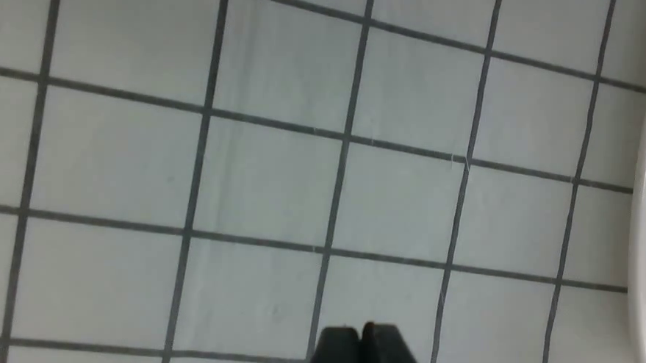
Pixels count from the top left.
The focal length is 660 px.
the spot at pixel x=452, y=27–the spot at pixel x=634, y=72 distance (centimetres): 8.1
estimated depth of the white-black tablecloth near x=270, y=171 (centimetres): 22.2
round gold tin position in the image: Round gold tin not found.
